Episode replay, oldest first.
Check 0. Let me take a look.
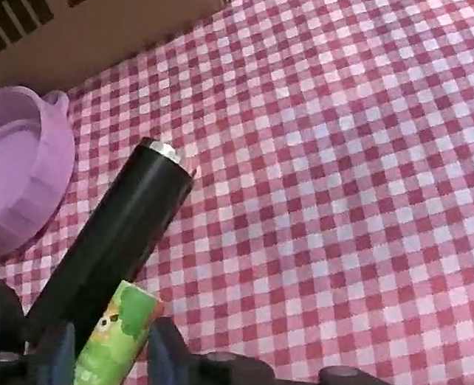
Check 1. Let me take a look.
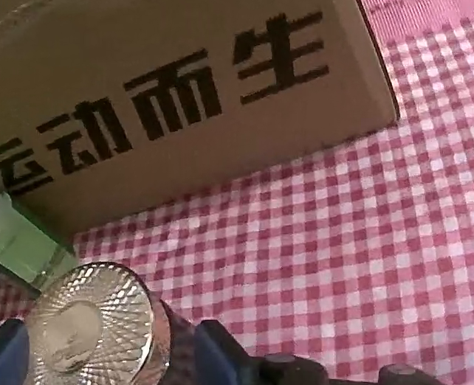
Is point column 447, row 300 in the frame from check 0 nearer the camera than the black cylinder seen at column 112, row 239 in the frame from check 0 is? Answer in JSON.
{"answer": true}
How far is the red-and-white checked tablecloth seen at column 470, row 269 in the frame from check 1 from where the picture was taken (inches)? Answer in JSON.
{"answer_in": 6.6}
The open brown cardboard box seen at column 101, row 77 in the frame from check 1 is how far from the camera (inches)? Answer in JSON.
{"answer_in": 7.2}
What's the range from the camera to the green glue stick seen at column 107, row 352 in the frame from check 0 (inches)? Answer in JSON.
{"answer_in": 5.7}
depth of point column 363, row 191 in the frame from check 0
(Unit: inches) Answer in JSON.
{"answer_in": 6.3}
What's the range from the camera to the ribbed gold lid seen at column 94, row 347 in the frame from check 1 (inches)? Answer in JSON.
{"answer_in": 5.4}
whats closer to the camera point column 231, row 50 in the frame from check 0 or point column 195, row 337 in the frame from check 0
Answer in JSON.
{"answer": "point column 195, row 337 in the frame from check 0"}
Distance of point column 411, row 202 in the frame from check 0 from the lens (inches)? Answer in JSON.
{"answer_in": 6.0}
